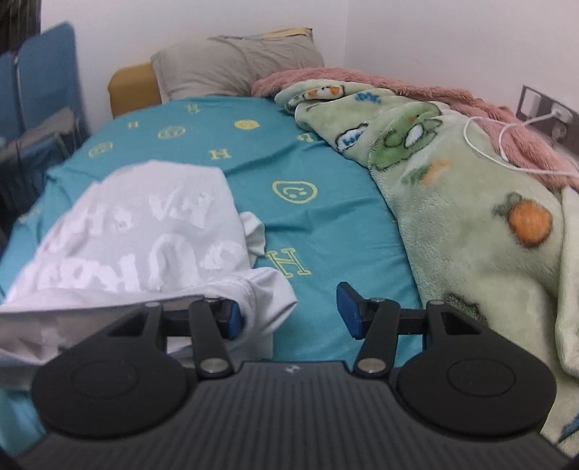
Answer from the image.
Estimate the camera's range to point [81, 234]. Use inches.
The camera is 8 in from point [81, 234].
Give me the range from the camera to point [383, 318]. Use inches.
Approximately 3 in.
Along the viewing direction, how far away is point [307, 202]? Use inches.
It's roughly 17 in from the lens.
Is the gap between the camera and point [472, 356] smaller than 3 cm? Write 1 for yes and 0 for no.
0
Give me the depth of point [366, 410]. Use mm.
Somewhere near 42 mm.
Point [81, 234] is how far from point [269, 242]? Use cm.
I'd say 22 cm.
